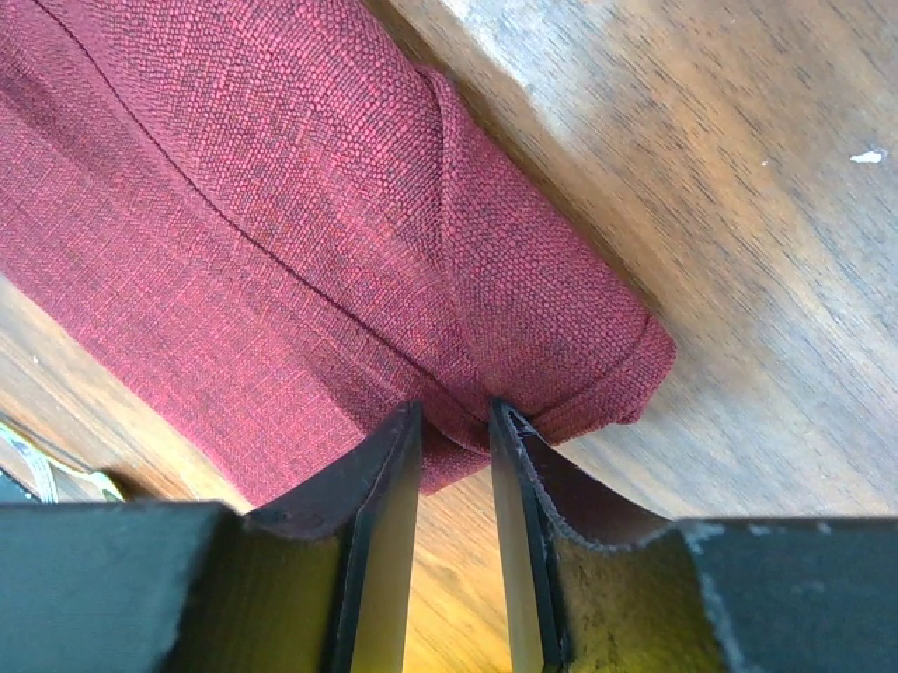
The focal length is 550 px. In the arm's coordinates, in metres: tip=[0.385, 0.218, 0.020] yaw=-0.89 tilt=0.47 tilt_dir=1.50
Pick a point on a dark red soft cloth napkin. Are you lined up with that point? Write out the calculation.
Dark red soft cloth napkin: pixel (263, 211)
Spot straight below the gripper: (455, 411)
Offset right in the image ≈ -0.053 m
Offset up in the image ≈ 0.049 m
Image right, in the arm's axes = (cos(yaw), sin(yaw)) = (cos(-0.89), sin(-0.89)) = (0.629, -0.777)
Image up, in the arm's axes = (-sin(yaw), cos(yaw)) = (0.777, 0.629)
Move = offset right · image right + offset up · image up = -0.053 · (0.629, -0.777) + 0.049 · (0.777, 0.629) = (0.005, 0.072) m
Target = tip + move = (0.385, 0.218) + (0.005, 0.072) = (0.390, 0.290) m
Length of the move = √(0.005² + 0.072²) = 0.072 m
Lined up (within 0.02 m)? 0.072 ≥ 0.02, so no
